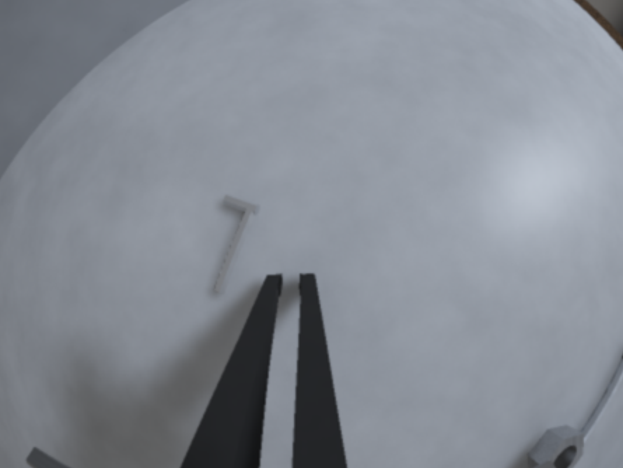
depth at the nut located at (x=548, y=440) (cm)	10.0
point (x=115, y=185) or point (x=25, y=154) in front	point (x=115, y=185)
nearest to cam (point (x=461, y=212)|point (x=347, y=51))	point (x=461, y=212)
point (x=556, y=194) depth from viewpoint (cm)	14.1
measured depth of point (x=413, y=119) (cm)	16.1
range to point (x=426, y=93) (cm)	16.4
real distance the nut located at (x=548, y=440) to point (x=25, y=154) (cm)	57.6
